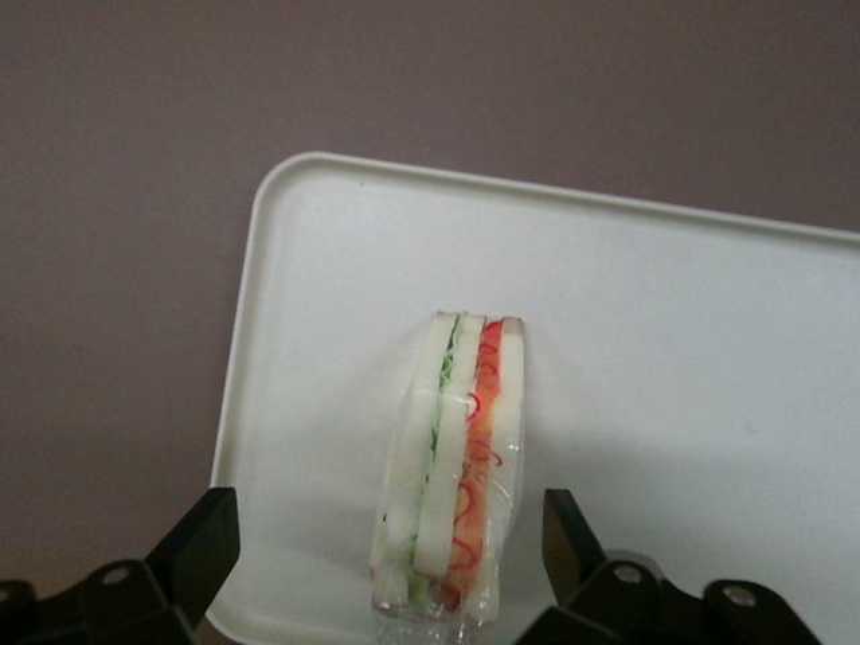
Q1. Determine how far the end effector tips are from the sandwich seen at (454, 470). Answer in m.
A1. It's 0.048 m.

